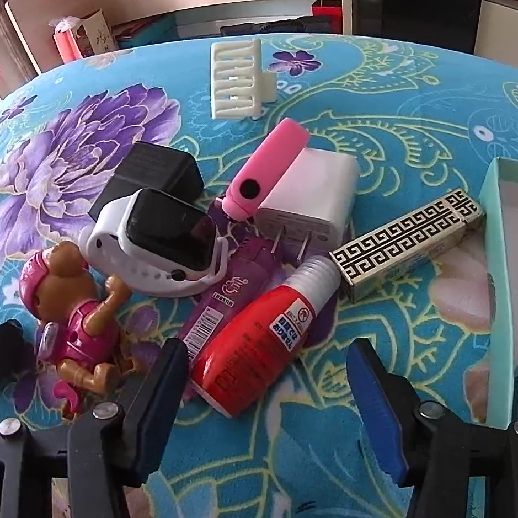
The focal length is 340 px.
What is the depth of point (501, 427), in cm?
7.8
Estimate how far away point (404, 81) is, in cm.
21.6
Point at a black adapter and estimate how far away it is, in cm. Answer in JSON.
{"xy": [155, 172], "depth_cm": 16.1}
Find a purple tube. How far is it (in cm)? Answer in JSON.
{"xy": [221, 298], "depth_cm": 14.1}
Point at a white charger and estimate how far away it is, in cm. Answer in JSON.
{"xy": [310, 199], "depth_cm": 14.3}
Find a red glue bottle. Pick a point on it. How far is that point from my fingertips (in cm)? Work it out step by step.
Where the fingertips would meet: pixel (267, 351), depth: about 12.9 cm
Red glue bottle: pixel (261, 336), depth: about 11.6 cm
Forward = object depth - fingertip depth = 11.6 - 12.9 = -1.3 cm
Right of the fingertips: about -0.2 cm
Down from the fingertips: about -0.9 cm
Total distance = sqrt(forward^2 + right^2 + down^2) = sqrt((-1.3)^2 + (-0.2)^2 + (-0.9)^2) = 1.6 cm
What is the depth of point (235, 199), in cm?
13.6
